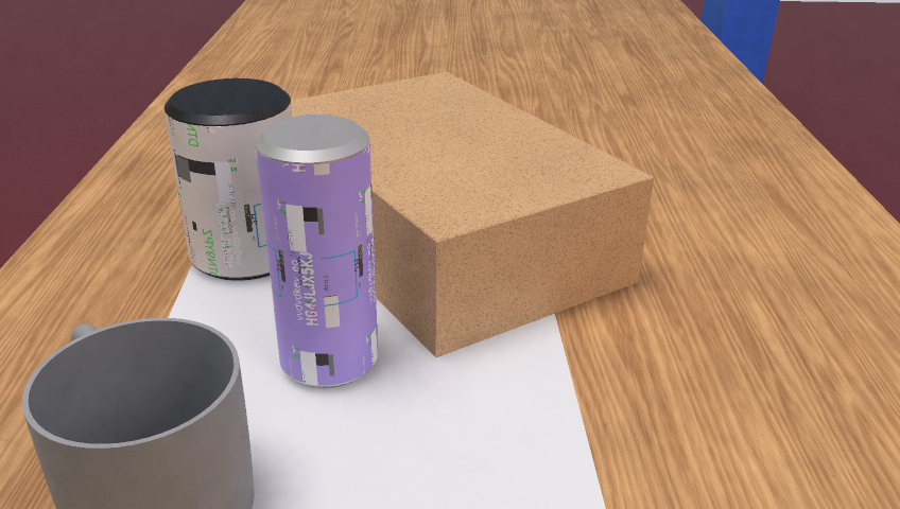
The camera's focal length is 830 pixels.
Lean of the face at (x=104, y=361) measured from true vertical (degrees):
0°
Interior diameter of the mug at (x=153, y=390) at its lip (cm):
7.6 cm
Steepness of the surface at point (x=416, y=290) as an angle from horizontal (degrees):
90°
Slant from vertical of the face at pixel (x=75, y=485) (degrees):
1°
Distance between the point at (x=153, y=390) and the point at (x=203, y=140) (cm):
15.9 cm
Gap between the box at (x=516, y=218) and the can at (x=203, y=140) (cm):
1.0 cm
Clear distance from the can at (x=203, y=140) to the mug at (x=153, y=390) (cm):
12.7 cm
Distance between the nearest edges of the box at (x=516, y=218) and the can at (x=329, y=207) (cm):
2.4 cm
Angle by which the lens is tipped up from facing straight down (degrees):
60°
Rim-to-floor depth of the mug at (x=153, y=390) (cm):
6.4 cm
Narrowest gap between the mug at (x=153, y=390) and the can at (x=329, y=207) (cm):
5.3 cm
